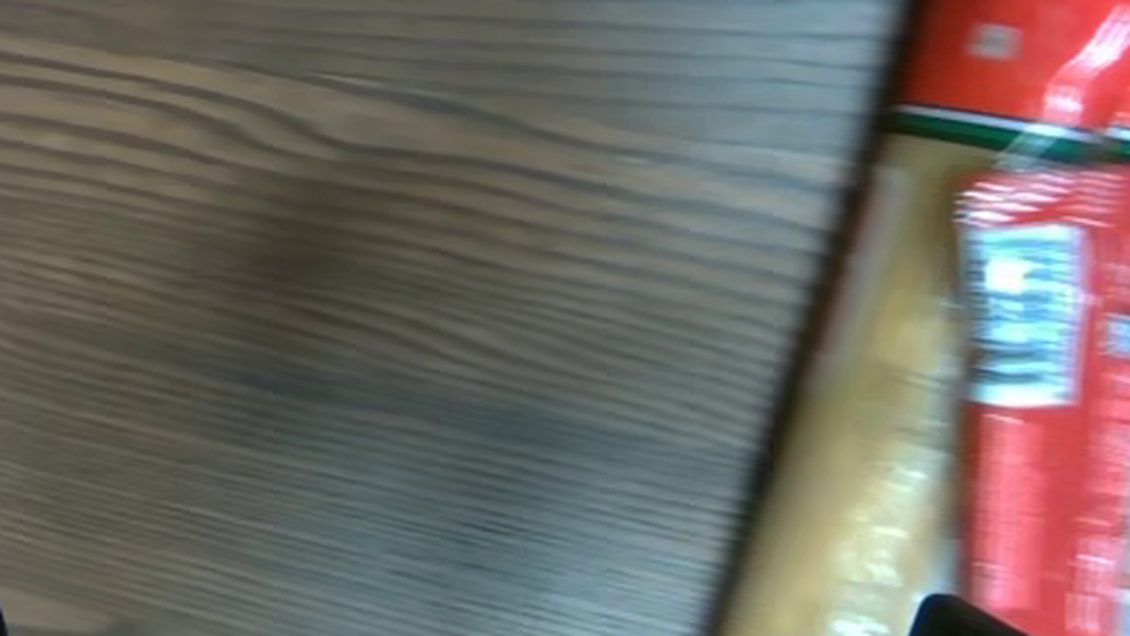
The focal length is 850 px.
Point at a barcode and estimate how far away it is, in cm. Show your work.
Position in the image: (1021, 259)
Edges: (1024, 228), (1024, 405)
Size in pixels = 405 - 228 = 177 px
True size ≈ 3.3 cm
Distance = focal length × true size / size in pixels = 850 × 3.3 / 177 = 15.8 cm
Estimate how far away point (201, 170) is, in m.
0.213
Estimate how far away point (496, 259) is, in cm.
20.7
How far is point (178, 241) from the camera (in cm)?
21.9
